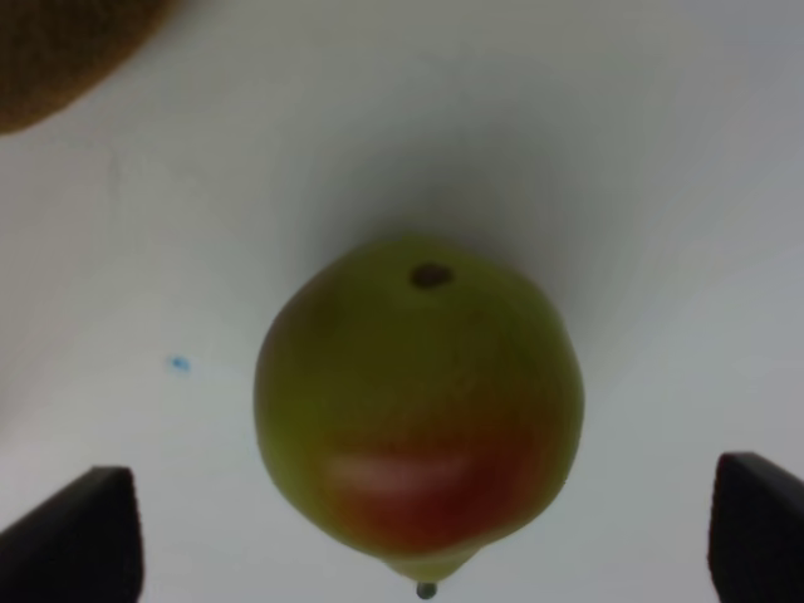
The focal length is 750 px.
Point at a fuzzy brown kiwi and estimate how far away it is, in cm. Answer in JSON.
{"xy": [59, 44], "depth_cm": 13.5}
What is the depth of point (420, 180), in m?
0.188
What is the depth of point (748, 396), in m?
0.203
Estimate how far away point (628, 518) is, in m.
0.218
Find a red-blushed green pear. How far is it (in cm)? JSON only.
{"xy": [420, 390], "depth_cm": 13.3}
